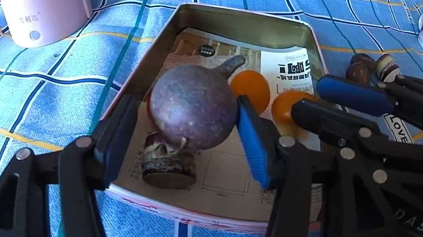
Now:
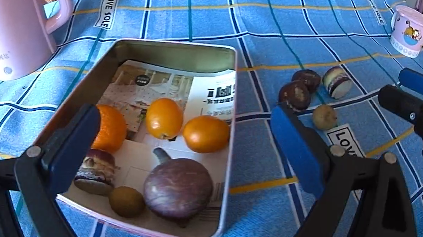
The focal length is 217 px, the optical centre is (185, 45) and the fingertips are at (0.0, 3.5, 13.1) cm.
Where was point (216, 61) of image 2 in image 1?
[286, 36]
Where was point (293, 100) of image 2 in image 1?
[360, 81]
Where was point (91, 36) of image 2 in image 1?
[136, 1]
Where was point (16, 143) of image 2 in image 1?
[52, 126]
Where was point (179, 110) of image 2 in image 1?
[266, 84]
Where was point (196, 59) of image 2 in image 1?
[264, 32]
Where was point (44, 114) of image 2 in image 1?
[90, 88]
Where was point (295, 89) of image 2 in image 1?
[360, 70]
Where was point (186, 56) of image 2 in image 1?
[254, 29]
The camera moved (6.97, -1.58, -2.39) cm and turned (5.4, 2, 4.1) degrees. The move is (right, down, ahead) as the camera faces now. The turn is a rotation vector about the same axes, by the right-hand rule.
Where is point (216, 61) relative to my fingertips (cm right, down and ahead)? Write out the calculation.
In image 1: (286, 36)
Lens distortion: too large to triangulate
Depth ≈ 25.2 cm
Right of the camera = (x - centre x) × depth / focal length = (216 - 185) × 25.2 / 217 = 3.6 cm
Down from the camera = (y - centre y) × depth / focal length = (61 - 45) × 25.2 / 217 = 1.9 cm
From the fingertips = (right, down, depth) - fingertips = (3.6, 1.9, 25.2) - (0.0, 3.5, 13.1) = (3.6, -1.6, 12.1) cm
Would closing now pinch that exact spot? no
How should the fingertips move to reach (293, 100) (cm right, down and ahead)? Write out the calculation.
In image 1: (360, 81)
Lens distortion: too large to triangulate
Depth ≈ 19.6 cm
Right of the camera ≈ 11.1 cm
Down from the camera ≈ 5.7 cm
From the fingertips = (right, down, depth) - fingertips = (11.1, 5.7, 19.6) - (0.0, 3.5, 13.1) = (11.1, 2.2, 6.5) cm
Would closing now pinch that exact spot? no
